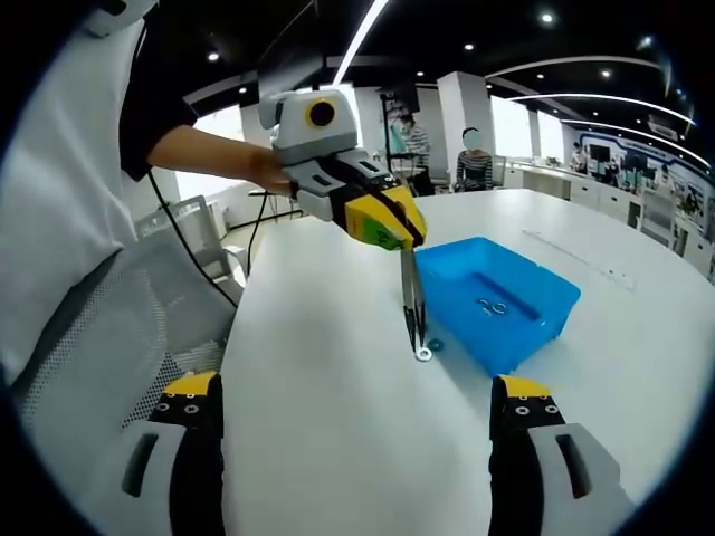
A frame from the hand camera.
the depth at the washer at 423,354? Roughly is fine.
199 millimeters
What depth does the camera see the surface at 240,187 at? Roughly is fine.
3777 millimeters
Could you estimate how far the surface at 383,257 is from the camera? Roughly is fine.
396 millimeters
Does the surface at 486,220 fall at a range of less than 300 millimeters from the camera?
no
How long would a straight line from the washer at 423,354 to the surface at 486,220 be? Roughly is fine.
457 millimeters
camera to the surface at 278,366 distance pls
Roughly is fine.
206 millimeters
Pick the nearer of the surface at 486,363 and the surface at 461,313.
the surface at 486,363
